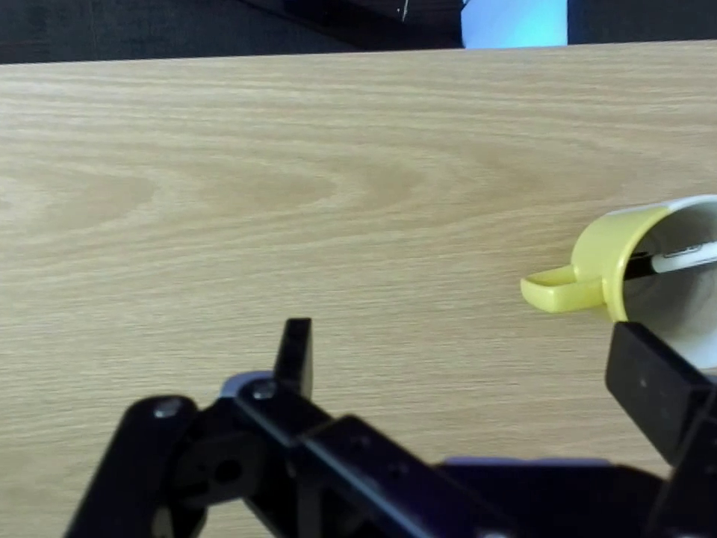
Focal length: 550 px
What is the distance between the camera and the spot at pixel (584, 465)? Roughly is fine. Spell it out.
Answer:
Ninety-six millimetres.
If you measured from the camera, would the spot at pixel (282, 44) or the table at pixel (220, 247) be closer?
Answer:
The table at pixel (220, 247).
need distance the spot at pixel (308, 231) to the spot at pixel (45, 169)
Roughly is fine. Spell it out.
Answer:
One hundred eighty-seven millimetres.
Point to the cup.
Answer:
(688, 310)
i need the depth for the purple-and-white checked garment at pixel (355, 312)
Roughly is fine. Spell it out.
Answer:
Not found.
